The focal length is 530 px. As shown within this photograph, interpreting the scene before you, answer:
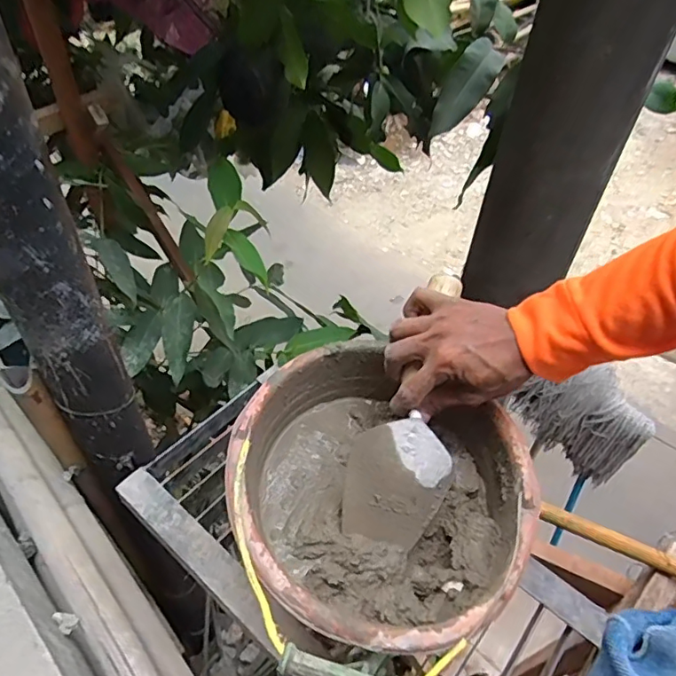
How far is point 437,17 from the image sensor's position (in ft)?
2.359

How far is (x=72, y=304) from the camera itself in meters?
0.690

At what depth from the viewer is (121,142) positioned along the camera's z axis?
166.4 centimetres

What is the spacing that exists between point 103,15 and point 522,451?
90.09 inches

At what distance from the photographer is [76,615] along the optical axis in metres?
0.745

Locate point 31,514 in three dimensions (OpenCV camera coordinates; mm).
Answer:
(-477, 275, 827)

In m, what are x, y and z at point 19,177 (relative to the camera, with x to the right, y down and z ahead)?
(-0.333, -0.167, 0.554)

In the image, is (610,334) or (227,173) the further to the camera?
(227,173)

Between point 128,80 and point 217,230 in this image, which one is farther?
point 128,80

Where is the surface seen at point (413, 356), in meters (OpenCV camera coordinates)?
(0.068, 0.016, 0.478)

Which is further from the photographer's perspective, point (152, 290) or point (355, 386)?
point (152, 290)

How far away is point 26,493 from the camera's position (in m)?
0.844

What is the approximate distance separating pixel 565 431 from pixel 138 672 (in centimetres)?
108.3

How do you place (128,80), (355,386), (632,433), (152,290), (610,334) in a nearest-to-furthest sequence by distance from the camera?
1. (610,334)
2. (355,386)
3. (632,433)
4. (152,290)
5. (128,80)

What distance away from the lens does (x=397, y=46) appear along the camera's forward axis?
3.662 feet

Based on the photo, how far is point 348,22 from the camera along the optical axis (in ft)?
3.479

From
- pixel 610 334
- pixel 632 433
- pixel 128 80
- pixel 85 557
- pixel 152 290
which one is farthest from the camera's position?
pixel 128 80

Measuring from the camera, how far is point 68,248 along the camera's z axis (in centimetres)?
64.7

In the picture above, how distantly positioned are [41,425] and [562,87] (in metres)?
1.086

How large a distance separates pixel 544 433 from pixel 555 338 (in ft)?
3.409

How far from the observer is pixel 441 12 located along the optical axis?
73.0cm

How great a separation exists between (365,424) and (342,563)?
6.27 inches

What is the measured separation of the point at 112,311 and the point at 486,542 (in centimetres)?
107.3
